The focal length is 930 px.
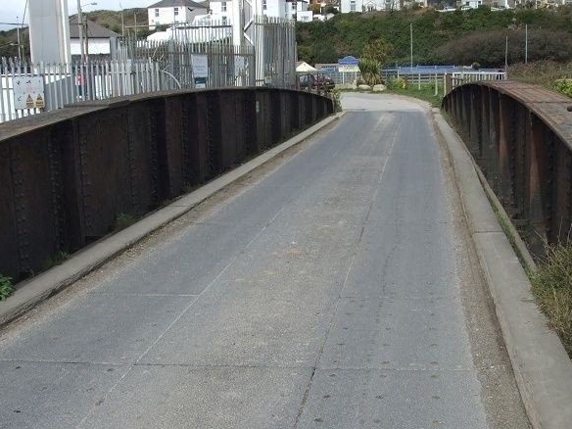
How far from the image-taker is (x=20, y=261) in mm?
8599

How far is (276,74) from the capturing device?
1347 inches

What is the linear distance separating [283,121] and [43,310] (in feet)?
58.5

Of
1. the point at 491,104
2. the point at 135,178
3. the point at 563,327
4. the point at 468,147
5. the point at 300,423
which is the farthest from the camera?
the point at 468,147

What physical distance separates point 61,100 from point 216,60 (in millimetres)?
6772

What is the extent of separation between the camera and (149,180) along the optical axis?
41.6 feet

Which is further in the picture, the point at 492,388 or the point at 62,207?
the point at 62,207

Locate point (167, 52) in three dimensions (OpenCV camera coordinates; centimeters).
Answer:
(-228, -315, 1848)

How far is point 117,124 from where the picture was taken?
11492 mm

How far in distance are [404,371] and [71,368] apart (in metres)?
2.20

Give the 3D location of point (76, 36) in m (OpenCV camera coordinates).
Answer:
(-16.81, -14.30, 77.19)

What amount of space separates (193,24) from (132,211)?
25.4 meters

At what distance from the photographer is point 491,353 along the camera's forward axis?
251 inches

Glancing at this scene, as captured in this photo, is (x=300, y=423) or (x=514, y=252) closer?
(x=300, y=423)

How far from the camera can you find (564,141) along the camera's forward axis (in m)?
7.08

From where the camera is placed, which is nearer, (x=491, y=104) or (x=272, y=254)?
(x=272, y=254)

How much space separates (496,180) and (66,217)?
21.5ft

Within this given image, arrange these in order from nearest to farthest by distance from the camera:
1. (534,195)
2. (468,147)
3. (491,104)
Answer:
1. (534,195)
2. (491,104)
3. (468,147)

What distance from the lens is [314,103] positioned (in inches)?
1354

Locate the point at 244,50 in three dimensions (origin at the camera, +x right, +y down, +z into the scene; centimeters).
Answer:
(-114, -453, 2615)

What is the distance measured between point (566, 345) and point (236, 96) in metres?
13.4

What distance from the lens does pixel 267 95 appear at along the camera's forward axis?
22.8 metres

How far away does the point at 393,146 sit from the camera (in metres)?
23.1
